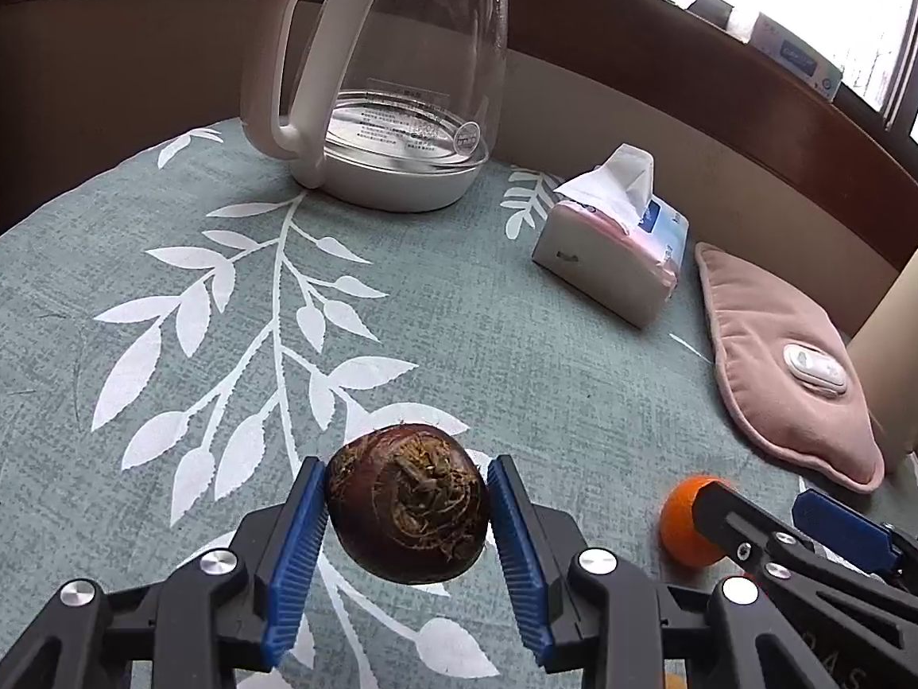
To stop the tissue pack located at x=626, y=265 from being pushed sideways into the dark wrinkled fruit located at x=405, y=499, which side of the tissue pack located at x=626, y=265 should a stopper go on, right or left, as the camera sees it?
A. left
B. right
A. left
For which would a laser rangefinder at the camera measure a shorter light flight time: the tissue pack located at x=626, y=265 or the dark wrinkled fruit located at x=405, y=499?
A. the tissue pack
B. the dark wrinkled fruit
B. the dark wrinkled fruit
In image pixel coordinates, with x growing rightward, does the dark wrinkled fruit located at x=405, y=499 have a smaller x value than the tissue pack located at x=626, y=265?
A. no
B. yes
B. yes
